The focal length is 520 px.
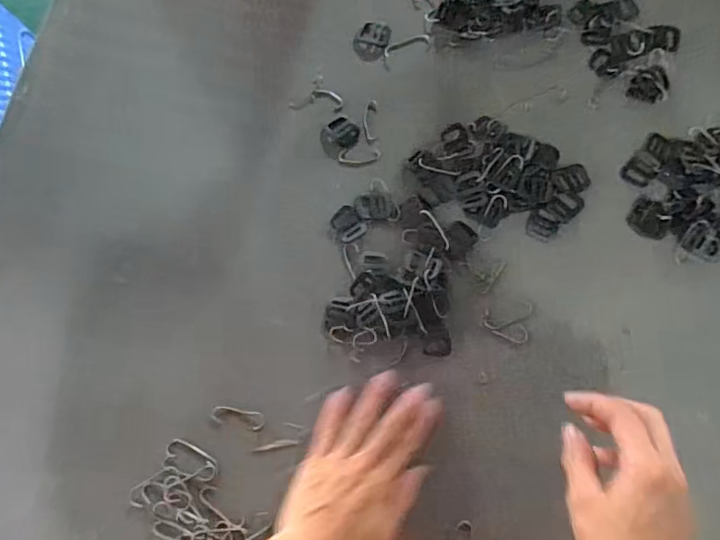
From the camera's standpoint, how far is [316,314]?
0.455 metres

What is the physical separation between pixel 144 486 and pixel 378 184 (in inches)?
12.70

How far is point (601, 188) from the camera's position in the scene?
0.474 meters

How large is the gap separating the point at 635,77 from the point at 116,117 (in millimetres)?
489

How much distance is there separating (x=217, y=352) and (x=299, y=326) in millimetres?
74

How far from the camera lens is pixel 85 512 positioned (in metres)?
0.418

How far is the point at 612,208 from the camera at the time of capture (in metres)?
0.470

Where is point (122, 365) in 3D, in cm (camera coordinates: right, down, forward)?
(-20.0, 8.0, 44.2)

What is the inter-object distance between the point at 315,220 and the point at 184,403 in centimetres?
19.3

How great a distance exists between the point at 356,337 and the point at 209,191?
0.194m

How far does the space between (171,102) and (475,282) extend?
33.2 cm

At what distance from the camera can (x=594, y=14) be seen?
0.517 meters

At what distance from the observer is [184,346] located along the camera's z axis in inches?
17.79

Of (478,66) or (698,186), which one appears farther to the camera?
(478,66)

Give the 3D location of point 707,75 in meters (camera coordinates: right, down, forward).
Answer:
(0.329, -0.184, 0.495)

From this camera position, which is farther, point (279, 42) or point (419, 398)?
point (279, 42)

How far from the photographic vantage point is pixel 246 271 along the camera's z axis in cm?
47.0

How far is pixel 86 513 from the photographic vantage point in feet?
1.369

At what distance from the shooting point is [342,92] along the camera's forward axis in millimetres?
507

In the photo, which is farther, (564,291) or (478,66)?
(478,66)

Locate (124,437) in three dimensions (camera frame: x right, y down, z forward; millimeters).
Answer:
(-194, 138, 430)
